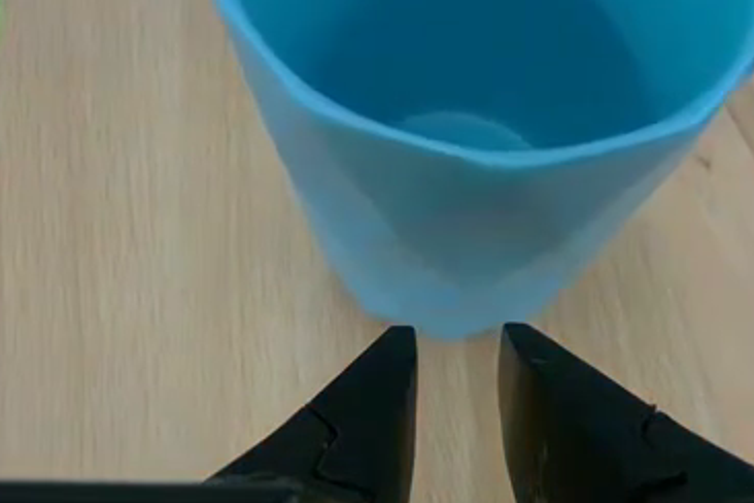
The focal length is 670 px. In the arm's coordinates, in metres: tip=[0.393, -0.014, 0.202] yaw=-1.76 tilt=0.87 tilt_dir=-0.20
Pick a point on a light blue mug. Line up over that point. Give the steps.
Light blue mug: pixel (487, 87)
Going straight down, the gripper lands at: (441, 442)
Offset right in the picture ≈ 0.013 m
Offset up in the picture ≈ 0.084 m
Picture right, in the arm's axes = (cos(yaw), sin(yaw)) = (cos(-1.76), sin(-1.76)) = (-0.188, -0.982)
Picture up, in the arm's axes = (-sin(yaw), cos(yaw)) = (0.982, -0.188)
Move = offset right × picture right + offset up × picture up = 0.013 × (-0.188, -0.982) + 0.084 × (0.982, -0.188) = (0.080, -0.029) m
Target = tip + move = (0.393, -0.014) + (0.080, -0.029) = (0.473, -0.043) m
Distance to move = √(0.080² + (-0.029)²) = 0.085 m
Lined up before moving (within 0.02 m)? 0.085 ≥ 0.02, so no
